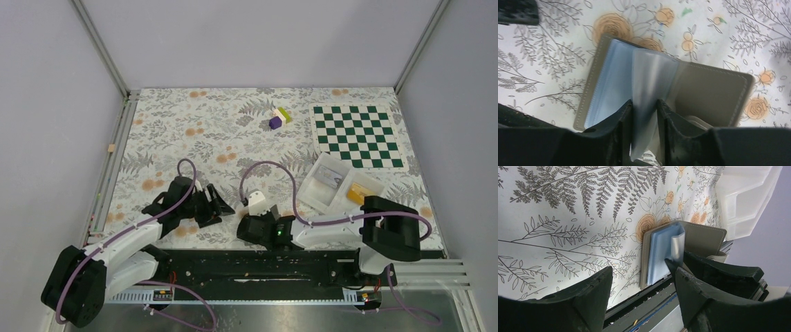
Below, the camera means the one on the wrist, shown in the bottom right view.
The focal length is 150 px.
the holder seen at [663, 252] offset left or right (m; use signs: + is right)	0.031
